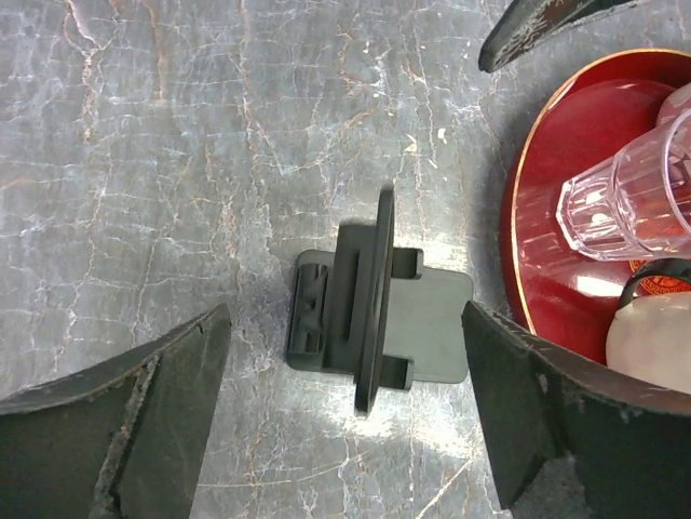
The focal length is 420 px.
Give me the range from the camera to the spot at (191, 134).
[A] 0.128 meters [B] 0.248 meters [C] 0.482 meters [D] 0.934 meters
[B]

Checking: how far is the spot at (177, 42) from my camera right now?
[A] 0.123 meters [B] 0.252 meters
[B]

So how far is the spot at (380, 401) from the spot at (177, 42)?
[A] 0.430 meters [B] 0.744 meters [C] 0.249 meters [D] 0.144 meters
[C]

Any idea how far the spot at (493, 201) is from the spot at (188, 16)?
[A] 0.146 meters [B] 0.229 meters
[B]

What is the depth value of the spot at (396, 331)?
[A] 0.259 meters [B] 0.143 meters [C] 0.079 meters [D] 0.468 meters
[A]

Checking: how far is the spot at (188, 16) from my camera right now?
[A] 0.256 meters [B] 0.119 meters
[A]

